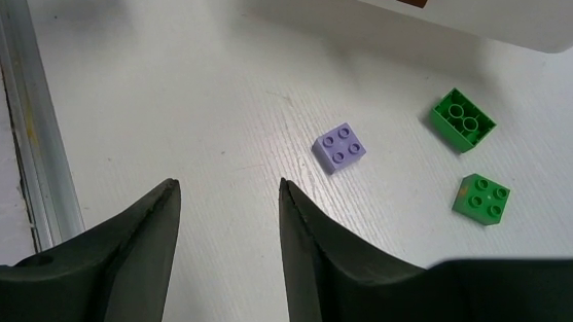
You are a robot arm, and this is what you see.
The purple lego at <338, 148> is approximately 3.7 centimetres in width.
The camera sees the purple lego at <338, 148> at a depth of 34.4 centimetres.
